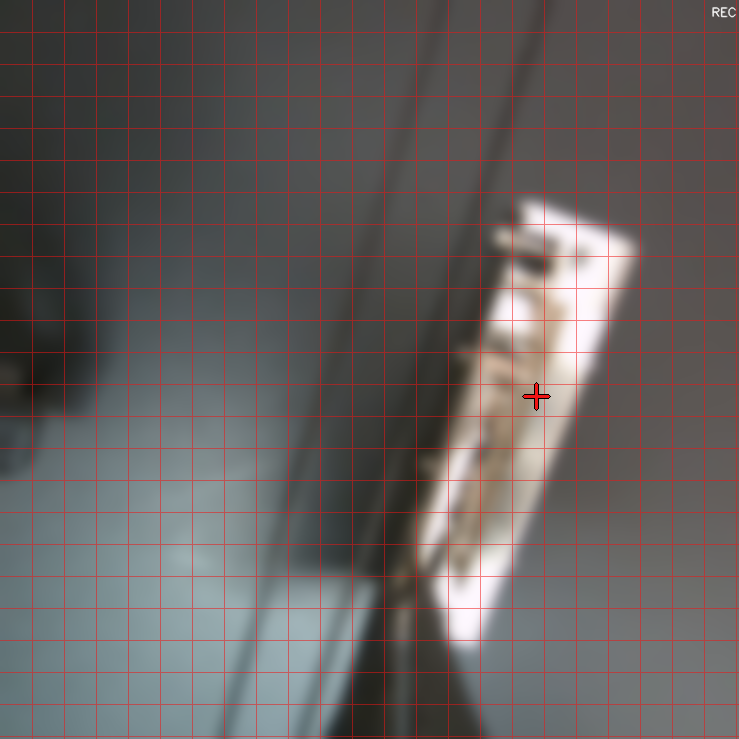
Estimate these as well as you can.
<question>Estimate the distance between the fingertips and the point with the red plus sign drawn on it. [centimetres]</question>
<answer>Roughly 5.4 cm.</answer>
